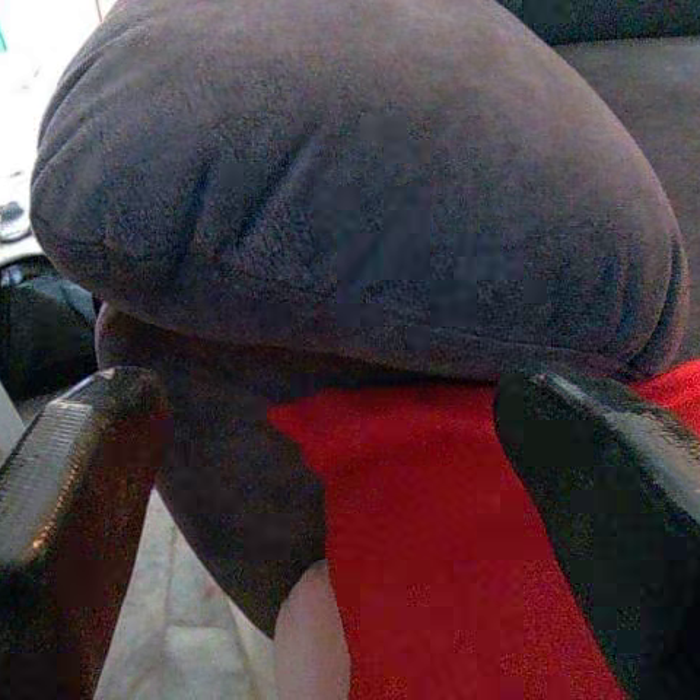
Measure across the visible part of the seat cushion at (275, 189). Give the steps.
True span ≈ 20.7 cm
Edges: (32, 189), (661, 189)
Span in pixels = 661 − 32 = 629 px
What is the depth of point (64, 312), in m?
0.818
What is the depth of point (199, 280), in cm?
18.4
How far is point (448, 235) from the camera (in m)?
0.174
